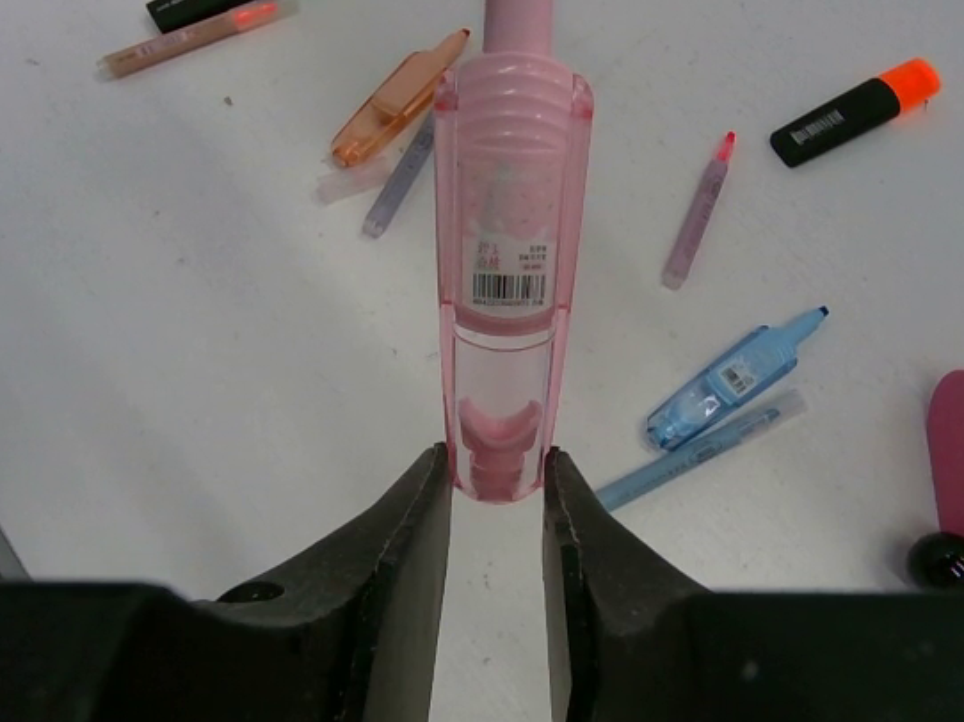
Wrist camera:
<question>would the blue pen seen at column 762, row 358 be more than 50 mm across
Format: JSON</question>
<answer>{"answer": false}</answer>
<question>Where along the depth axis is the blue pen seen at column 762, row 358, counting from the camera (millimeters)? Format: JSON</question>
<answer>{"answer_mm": 338}</answer>
